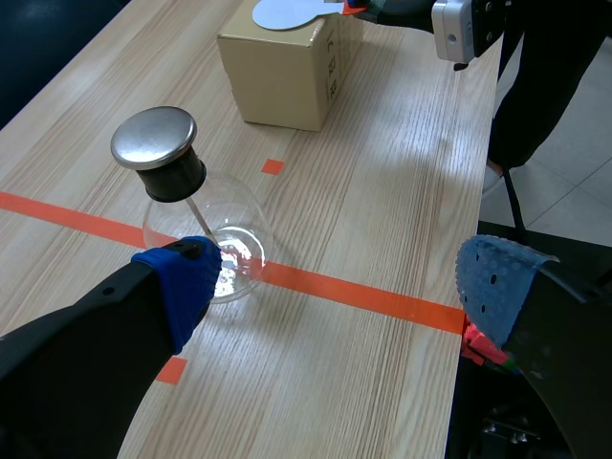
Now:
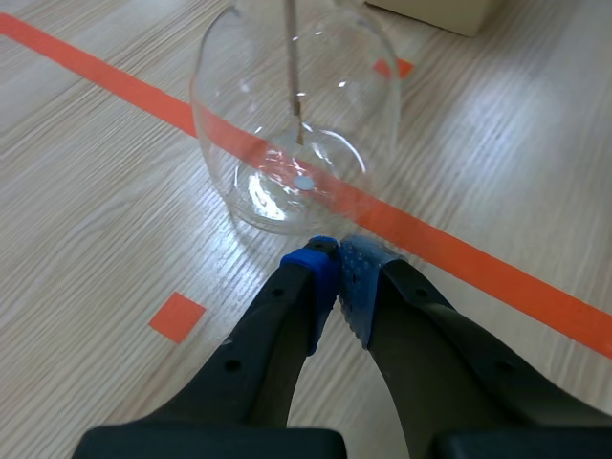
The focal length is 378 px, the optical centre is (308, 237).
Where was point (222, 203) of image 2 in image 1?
hidden
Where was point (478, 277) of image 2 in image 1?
[340, 296]
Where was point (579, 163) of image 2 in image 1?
[391, 206]
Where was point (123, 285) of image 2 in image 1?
hidden
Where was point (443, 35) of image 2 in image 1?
[300, 134]
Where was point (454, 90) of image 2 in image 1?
[312, 174]
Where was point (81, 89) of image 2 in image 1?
[65, 235]
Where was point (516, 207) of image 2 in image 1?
[357, 245]
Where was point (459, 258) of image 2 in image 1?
[328, 287]
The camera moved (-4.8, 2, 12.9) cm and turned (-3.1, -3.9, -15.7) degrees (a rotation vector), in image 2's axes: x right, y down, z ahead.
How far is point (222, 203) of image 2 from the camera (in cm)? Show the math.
Same point in image 1: hidden, so can't triangulate
Depth by eye ≈ 21.3 cm
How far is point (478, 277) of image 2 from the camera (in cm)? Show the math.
Same point in image 1: (340, 296)
Lens distortion: small
Without the rotation = (340, 296) rotated by (3.1, 3.9, 15.7) degrees = (351, 286)
Disparity in x = 351 − 478 = -127 px
Pixels from centre = 351 − 308 = 43 px
Depth = (focal length × move right − pixels from centre × move ahead) / disparity = (378 × (-4.8) − 43 × 12.9) / (-127) = (-1814.4 − 554.7) / (-127) = -2369.1 / (-127) = 18.7 cm
